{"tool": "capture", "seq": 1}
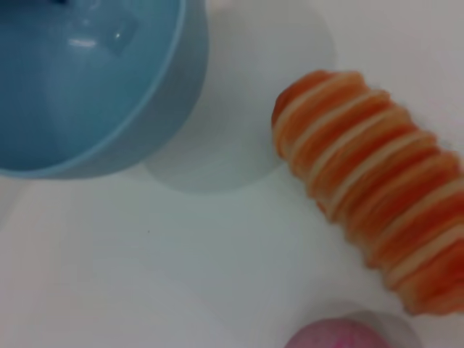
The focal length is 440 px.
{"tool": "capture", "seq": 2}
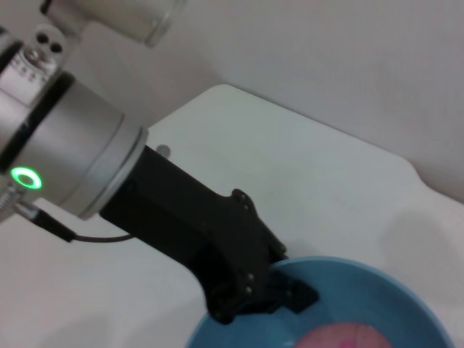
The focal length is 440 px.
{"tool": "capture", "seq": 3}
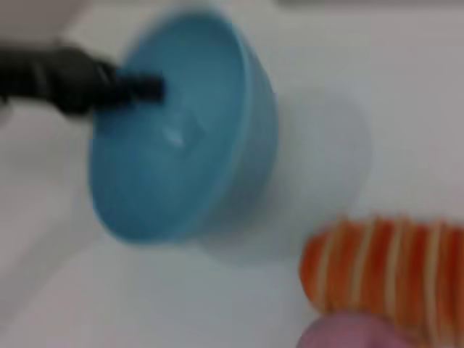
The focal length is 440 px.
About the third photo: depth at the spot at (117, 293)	13.8 in
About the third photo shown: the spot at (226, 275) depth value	12.3 in
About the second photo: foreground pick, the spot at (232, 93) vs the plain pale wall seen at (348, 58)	the plain pale wall seen at (348, 58)
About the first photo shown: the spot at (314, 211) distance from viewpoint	10.1 in
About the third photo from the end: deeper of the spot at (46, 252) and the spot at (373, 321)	the spot at (46, 252)
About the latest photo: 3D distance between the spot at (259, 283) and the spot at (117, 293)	4.9 in
